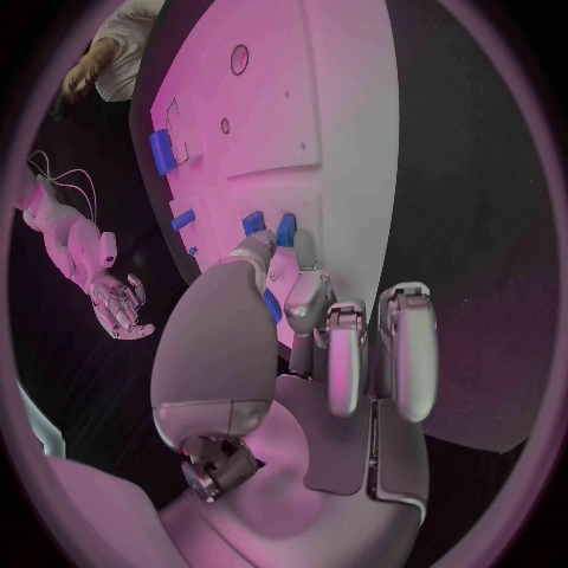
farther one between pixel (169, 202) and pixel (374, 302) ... Pixel (169, 202).
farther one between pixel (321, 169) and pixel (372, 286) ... Pixel (372, 286).
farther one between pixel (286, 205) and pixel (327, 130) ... Pixel (286, 205).
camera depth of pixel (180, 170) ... 8.0 inches.
